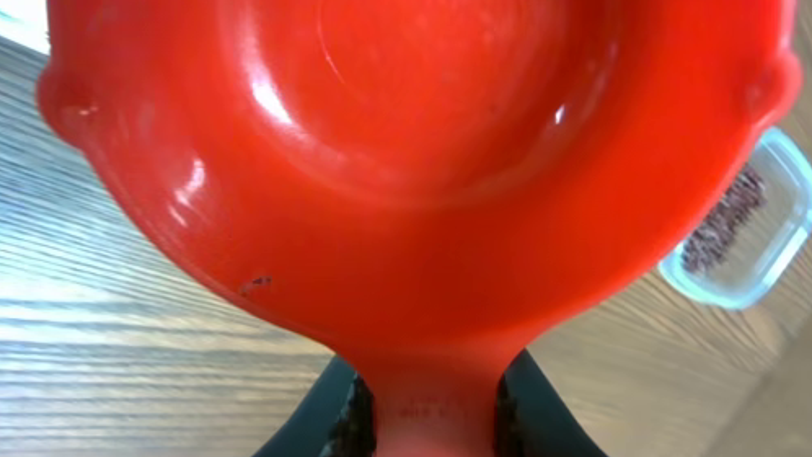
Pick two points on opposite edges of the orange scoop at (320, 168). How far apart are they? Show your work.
Actual size ≈ 10.3 cm
Opposite edges: (95, 168), (737, 168)
Size in pixels = 737 - 95 = 642 px
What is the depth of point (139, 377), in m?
0.266
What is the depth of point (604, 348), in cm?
48.3
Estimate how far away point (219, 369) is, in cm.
28.8
